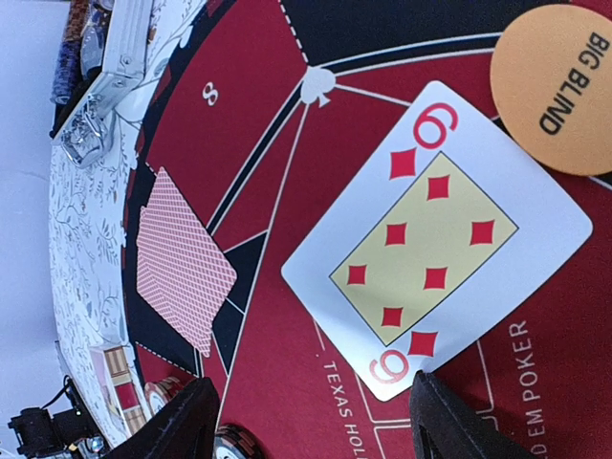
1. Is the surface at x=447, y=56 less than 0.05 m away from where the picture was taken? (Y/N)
N
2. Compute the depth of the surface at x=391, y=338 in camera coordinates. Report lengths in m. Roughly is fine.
0.10
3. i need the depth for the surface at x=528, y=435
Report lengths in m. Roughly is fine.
0.07
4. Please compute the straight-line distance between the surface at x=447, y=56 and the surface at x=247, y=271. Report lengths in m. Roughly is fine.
0.11
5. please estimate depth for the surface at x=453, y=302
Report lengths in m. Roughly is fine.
0.09
